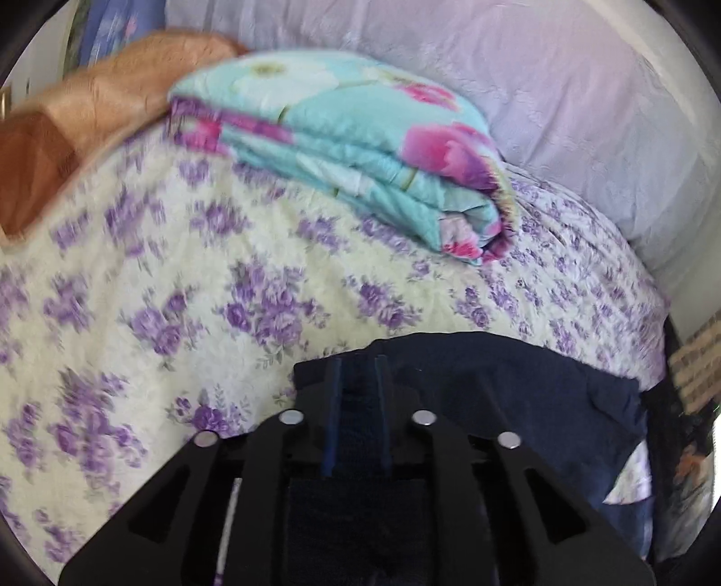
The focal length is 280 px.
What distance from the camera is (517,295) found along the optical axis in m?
0.325

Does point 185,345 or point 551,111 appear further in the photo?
point 551,111

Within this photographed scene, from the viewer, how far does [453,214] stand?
262 millimetres

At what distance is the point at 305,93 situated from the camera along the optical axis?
0.781ft

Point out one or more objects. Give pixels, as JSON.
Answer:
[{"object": "dark navy pants", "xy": [518, 397]}, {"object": "orange-brown blanket", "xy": [90, 104]}]

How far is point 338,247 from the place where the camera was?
23.2 centimetres

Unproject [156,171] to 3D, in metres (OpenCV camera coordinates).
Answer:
(-0.196, -0.122, 0.199)

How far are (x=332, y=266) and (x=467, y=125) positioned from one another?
30.2 cm

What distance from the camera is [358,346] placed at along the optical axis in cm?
18.6

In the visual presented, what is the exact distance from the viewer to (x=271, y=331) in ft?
0.551

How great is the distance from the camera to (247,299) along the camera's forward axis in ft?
0.569

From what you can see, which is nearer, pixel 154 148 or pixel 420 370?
pixel 420 370

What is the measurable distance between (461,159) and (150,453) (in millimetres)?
325

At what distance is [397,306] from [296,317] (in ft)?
0.268

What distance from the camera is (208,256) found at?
0.179m

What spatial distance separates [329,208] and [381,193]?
0.175 ft

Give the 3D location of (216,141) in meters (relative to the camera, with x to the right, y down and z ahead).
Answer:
(-0.155, -0.173, 0.246)

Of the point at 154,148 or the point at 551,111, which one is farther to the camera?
the point at 551,111
